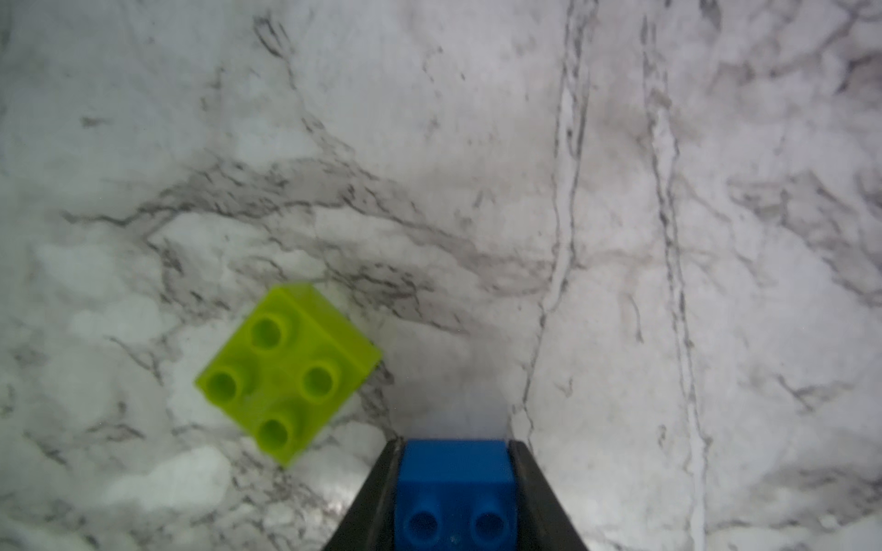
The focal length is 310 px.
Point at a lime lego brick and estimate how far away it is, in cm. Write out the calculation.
Position in the image: (295, 360)
Edge pixels: (240, 326), (336, 410)
Size in the image = √((336 − 240)² + (410 − 326)²) = 128 px
Physical size ≈ 2.9 cm
Depth = focal length × physical size ÷ size in the image = 310 × 2.9 ÷ 128 = 7.0 cm
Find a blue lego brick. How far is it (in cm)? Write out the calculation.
Position in the image: (455, 492)
Edge pixels: (396, 495), (515, 495)
Size in the image = 515 − 396 = 119 px
Physical size ≈ 2.8 cm
Depth = focal length × physical size ÷ size in the image = 310 × 2.8 ÷ 119 = 7.3 cm
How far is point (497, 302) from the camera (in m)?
0.089
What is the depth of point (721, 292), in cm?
9.1
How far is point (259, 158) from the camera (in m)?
0.085
